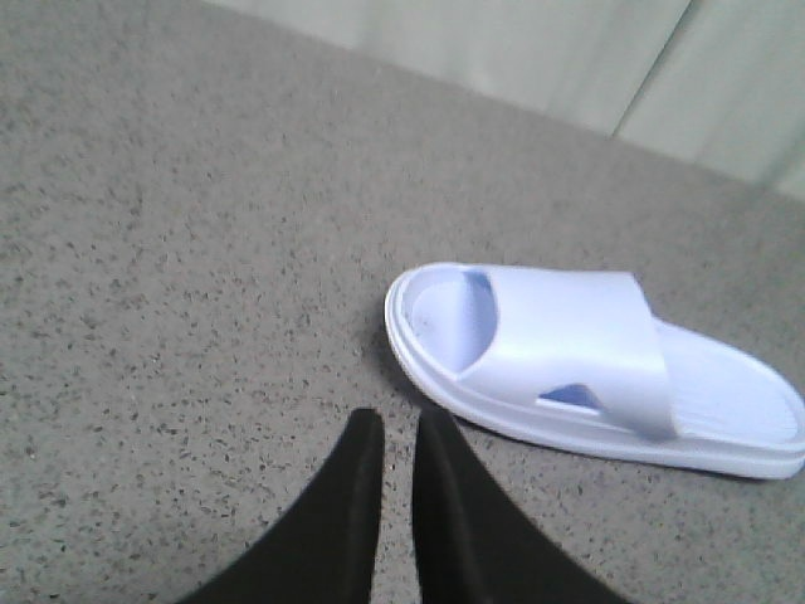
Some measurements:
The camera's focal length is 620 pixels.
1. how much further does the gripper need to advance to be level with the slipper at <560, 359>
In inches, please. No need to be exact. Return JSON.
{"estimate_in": 6}
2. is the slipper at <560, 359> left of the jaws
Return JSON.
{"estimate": false}
